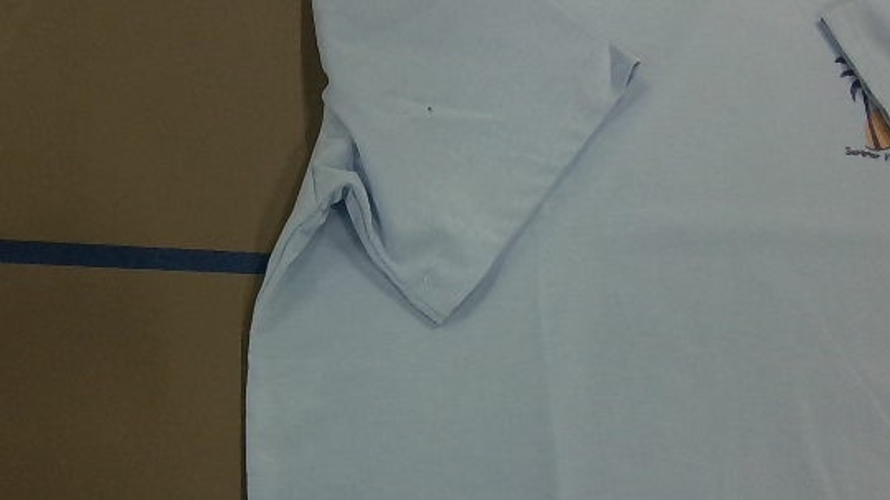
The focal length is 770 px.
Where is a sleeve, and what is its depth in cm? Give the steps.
Position in the image: (466, 91)
Opposite edges: (327, 85), (605, 116)
Span in the image = √((605 - 327)² + (116 - 85)²) = 280 px
Real span ≈ 14.5 cm
Depth = focal length × real span / span in the image = 770 × 14.5 / 280 = 39.9 cm
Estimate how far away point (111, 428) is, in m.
0.311
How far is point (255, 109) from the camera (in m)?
0.361
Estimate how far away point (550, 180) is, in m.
0.382
